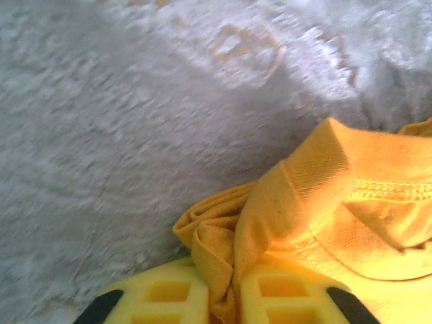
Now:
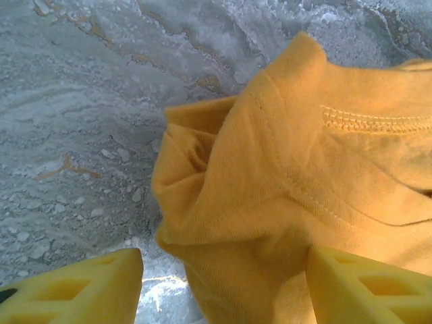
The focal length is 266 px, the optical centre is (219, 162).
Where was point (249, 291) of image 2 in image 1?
out of view
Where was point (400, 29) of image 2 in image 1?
out of view
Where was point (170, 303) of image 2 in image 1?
out of view
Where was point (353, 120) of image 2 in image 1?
moved
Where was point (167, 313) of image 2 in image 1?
out of view
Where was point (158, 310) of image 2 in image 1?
out of view
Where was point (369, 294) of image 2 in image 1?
on the gripper
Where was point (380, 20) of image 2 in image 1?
out of view
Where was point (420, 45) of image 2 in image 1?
out of view
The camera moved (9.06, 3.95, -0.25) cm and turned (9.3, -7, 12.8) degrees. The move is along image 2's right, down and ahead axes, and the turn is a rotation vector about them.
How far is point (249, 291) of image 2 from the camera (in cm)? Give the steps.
In image 1: out of view, so can't triangulate
Depth by eye ≈ 8.6 cm
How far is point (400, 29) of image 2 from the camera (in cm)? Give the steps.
In image 1: out of view, so can't triangulate
Depth by eye ≈ 15.3 cm
